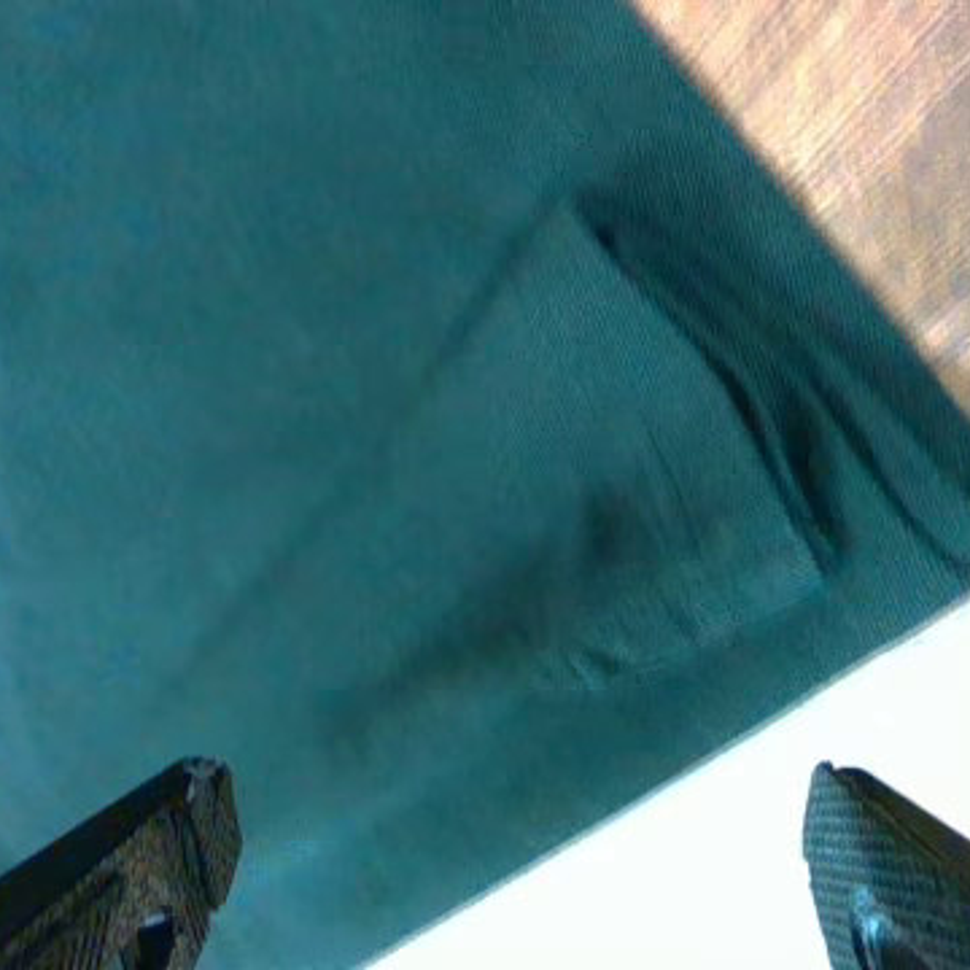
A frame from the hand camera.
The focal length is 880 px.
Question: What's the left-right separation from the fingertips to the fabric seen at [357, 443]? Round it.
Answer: Left by 4 centimetres.

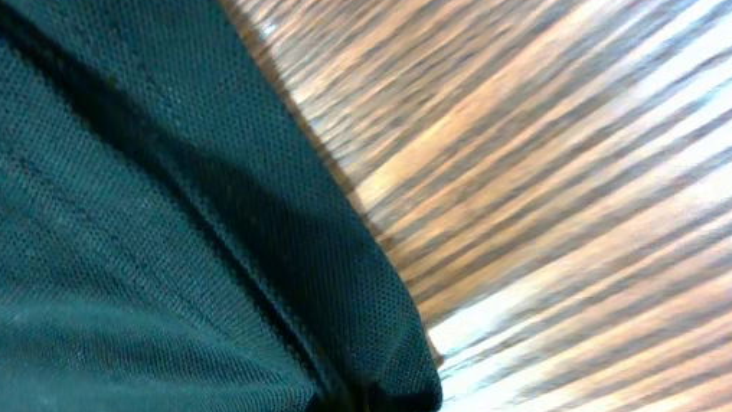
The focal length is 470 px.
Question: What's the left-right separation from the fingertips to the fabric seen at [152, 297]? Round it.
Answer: Left by 4 centimetres.

